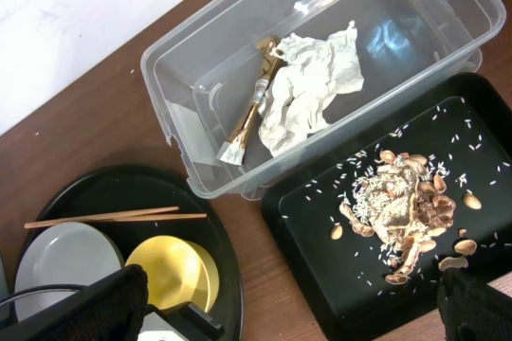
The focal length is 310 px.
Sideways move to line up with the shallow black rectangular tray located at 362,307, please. Right by 7.9 centimetres
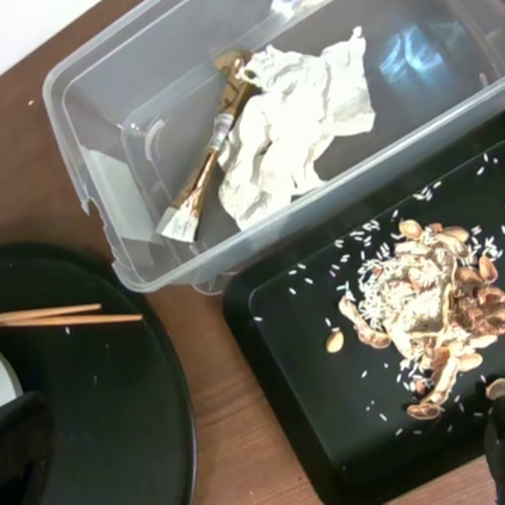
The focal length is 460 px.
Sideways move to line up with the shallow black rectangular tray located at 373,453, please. Right by 7.8 centimetres
